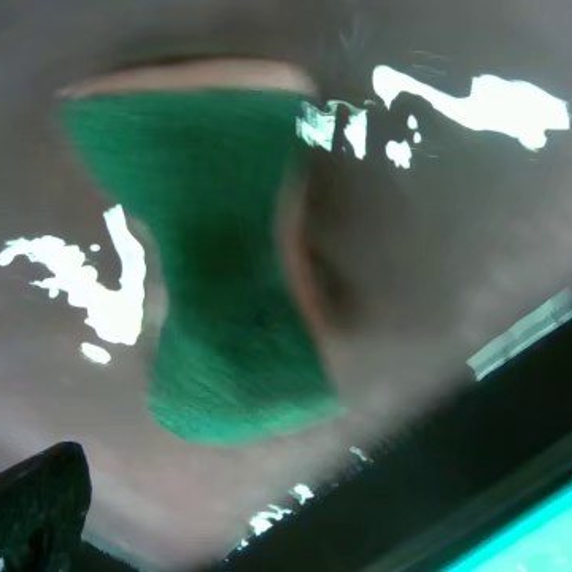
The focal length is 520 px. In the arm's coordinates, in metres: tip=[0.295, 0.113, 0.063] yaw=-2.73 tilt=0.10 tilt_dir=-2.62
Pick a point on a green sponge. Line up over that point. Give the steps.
Green sponge: pixel (228, 286)
Spot straight below the gripper: (321, 357)
Gap right in the picture ≈ -0.022 m
Gap up in the picture ≈ 0.020 m
Picture right, in the arm's axes = (cos(yaw), sin(yaw)) = (cos(-2.73), sin(-2.73)) = (-0.916, -0.400)
Picture up, in the arm's axes = (-sin(yaw), cos(yaw)) = (0.400, -0.916)
Move = gap right * picture right + gap up * picture up = -0.022 * (-0.916, -0.400) + 0.020 * (0.400, -0.916) = (0.028, -0.010) m
Target = tip + move = (0.295, 0.113) + (0.028, -0.010) = (0.323, 0.103) m
Distance to move = sqrt(0.028^2 + (-0.010)^2) = 0.030 m
Lined up before the move (within 0.02 m)? 0.030 >= 0.02, so no
